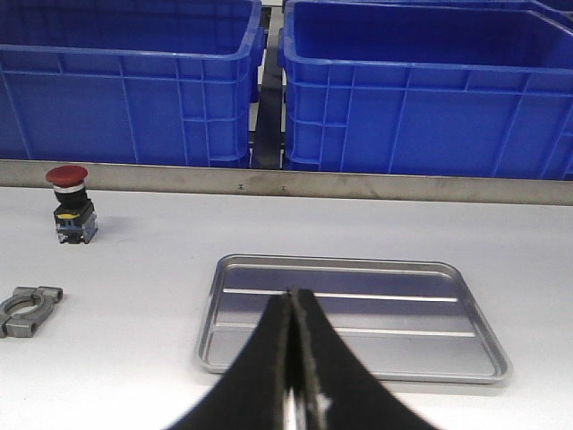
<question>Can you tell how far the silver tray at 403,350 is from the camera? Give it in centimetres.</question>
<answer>35.1</answer>
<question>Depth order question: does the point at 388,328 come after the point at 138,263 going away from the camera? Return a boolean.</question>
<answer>False</answer>
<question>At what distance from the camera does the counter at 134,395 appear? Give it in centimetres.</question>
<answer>30.9</answer>
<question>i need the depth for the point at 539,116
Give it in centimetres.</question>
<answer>53.5</answer>
